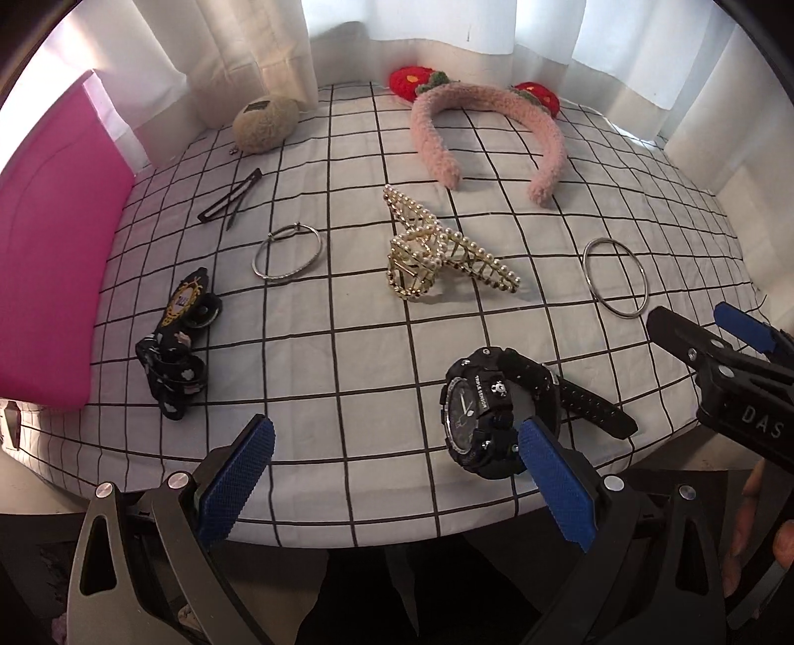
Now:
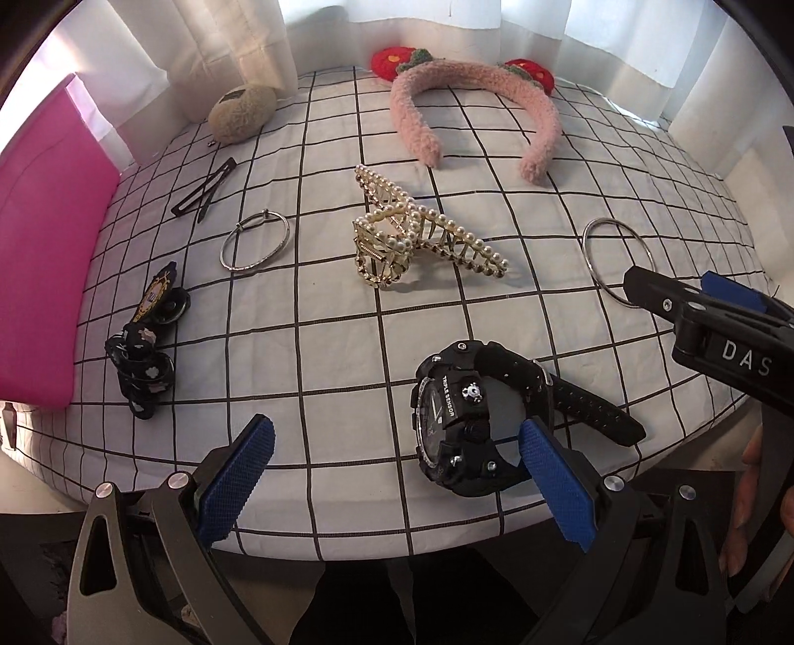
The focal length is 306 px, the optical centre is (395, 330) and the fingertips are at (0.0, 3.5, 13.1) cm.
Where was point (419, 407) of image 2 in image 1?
[447, 404]
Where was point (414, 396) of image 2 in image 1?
[443, 394]
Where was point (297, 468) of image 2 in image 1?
[335, 462]
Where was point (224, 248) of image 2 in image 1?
[256, 257]
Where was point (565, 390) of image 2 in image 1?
[568, 389]
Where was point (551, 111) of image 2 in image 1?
[557, 137]
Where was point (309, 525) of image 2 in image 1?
[347, 514]
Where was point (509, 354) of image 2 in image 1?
[522, 359]
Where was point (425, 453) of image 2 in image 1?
[454, 443]
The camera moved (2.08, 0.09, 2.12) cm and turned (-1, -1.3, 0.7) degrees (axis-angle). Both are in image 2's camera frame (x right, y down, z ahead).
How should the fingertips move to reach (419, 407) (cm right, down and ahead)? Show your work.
Match in image 1: (447, 404)
Lens distortion: small
With the camera's turn undone = (447, 404) rotated by (1, 1.3, -0.7) degrees = (455, 398)
Disparity in x = 455 - 419 = 36 px
Pixels from centre = 455 - 395 = 60 px
Depth = (focal length × move right - pixels from centre × move ahead) / disparity = (306 × 2.08 - 60 × 2.12) / 36 = (636.48 - 127.2) / 36 = 509.28 / 36 = 14.1 cm
Right of the camera = (x - centre x) × depth / focal length = (419 - 395) × 14.1 / 306 = 1.1 cm
Down from the camera = (y - centre y) × depth / focal length = (407 - 330) × 14.1 / 306 = 3.5 cm
From the fingertips = (right, down, depth) - fingertips = (1.1, 3.5, 14.1) - (0.0, 3.5, 13.1) = (1.1, 0.0, 1.0) cm
Is that point where the fingertips would close? maybe
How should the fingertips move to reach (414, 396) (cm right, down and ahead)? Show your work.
Match in image 1: (443, 394)
Lens distortion: small
With the camera's turn undone = (443, 394) rotated by (1, 1.3, -0.7) degrees = (451, 388)
Disparity in x = 451 - 414 = 37 px
Pixels from centre = 451 - 395 = 56 px
Depth = (focal length × move right - pixels from centre × move ahead) / disparity = (306 × 2.08 - 56 × 2.12) / 37 = (636.48 - 118.72) / 37 = 517.76 / 37 = 14.0 cm
Right of the camera = (x - centre x) × depth / focal length = (414 - 395) × 14.0 / 306 = 0.9 cm
Down from the camera = (y - centre y) × depth / focal length = (396 - 330) × 14.0 / 306 = 3.0 cm
From the fingertips = (right, down, depth) - fingertips = (0.9, 3.0, 14.0) - (0.0, 3.5, 13.1) = (0.9, -0.5, 0.9) cm
Is that point where the fingertips would close? maybe
